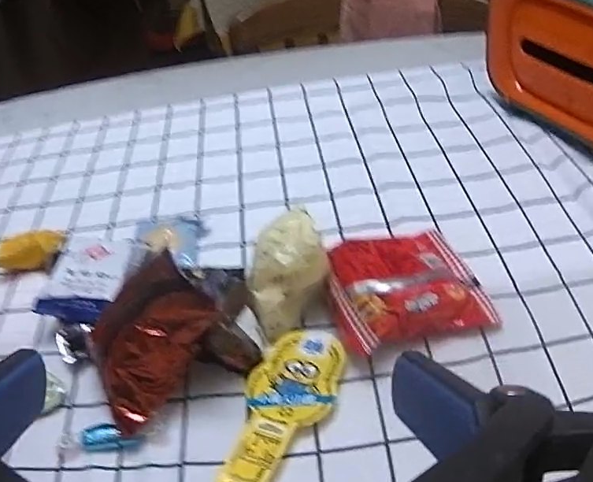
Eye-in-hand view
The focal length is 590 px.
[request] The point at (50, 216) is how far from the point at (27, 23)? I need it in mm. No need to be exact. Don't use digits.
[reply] three thousand six hundred seventy-seven millimetres
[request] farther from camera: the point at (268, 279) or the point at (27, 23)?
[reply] the point at (27, 23)
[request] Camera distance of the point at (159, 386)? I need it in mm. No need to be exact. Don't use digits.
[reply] three hundred twenty-one millimetres
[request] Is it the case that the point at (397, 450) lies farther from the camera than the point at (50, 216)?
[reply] no
